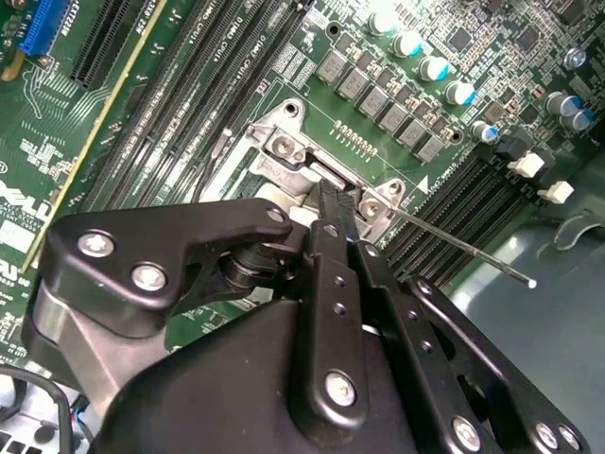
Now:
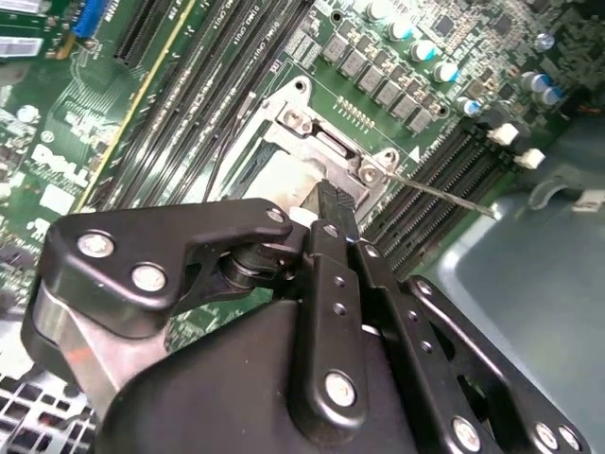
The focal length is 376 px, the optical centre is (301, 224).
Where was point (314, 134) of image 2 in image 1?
[307, 164]
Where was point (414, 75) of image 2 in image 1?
[423, 96]
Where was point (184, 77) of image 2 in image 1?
[156, 99]
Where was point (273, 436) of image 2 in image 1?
on the gripper
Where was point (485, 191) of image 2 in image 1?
[503, 225]
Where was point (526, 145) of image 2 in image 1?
[552, 176]
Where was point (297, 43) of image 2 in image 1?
[287, 61]
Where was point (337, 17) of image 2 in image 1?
[335, 30]
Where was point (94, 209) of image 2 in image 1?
hidden
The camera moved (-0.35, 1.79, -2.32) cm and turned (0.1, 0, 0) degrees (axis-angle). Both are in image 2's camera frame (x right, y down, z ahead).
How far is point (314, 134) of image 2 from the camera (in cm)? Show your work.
In image 1: (307, 164)
Lens distortion: small
Corrected for the turn = (307, 164) rotated by (-0.1, 0, 0) degrees = (307, 165)
Shift in y = 165 - 134 = 31 px
Pixels from centre = 165 - 224 = -59 px
Depth = (focal length * move down - pixels from centre * move ahead) / shift = (376 * 1.79 - (-59) * (-2.32)) / 31 = (673.04 - 136.88) / 31 = 536.16 / 31 = 17.3 cm
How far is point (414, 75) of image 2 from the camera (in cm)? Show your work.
In image 1: (423, 96)
Lens distortion: small
Corrected for the turn = (423, 96) rotated by (-0.1, 0, 0) degrees = (423, 97)
Shift in y = 97 - 75 = 22 px
Pixels from centre = 97 - 224 = -127 px
Depth = (focal length * move down - pixels from centre * move ahead) / shift = (376 * 1.79 - (-127) * (-2.32)) / 22 = (673.04 - 294.64) / 22 = 378.4 / 22 = 17.2 cm
